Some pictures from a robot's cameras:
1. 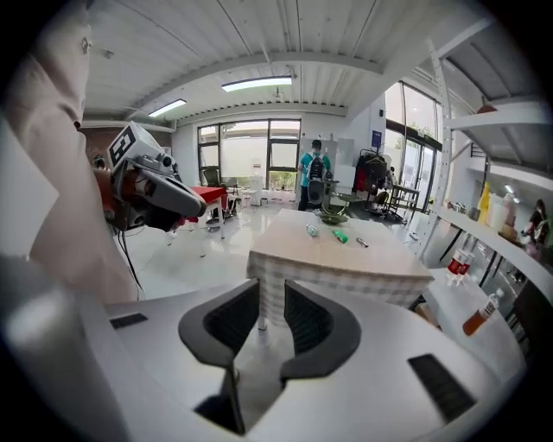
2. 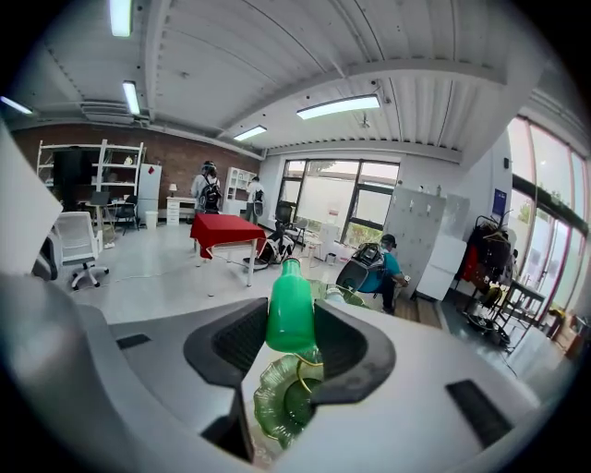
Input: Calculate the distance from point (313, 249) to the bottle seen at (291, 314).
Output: 316.8 centimetres
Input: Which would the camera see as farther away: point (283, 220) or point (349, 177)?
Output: Point (283, 220)
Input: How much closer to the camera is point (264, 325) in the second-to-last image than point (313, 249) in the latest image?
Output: 240.5 centimetres
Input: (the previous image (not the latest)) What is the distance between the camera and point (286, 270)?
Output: 47.9 centimetres
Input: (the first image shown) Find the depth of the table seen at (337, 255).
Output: 48.3 centimetres
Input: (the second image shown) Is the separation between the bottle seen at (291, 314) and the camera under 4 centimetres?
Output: Nope
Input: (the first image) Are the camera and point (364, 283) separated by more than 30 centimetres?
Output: Yep
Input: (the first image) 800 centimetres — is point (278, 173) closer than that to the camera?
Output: Yep
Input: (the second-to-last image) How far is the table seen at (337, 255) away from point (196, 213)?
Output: 50.6 centimetres
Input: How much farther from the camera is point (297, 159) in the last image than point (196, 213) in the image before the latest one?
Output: 418.7 centimetres
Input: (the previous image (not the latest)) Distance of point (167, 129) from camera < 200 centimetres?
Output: Nope
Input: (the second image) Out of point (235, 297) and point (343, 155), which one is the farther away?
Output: Point (343, 155)
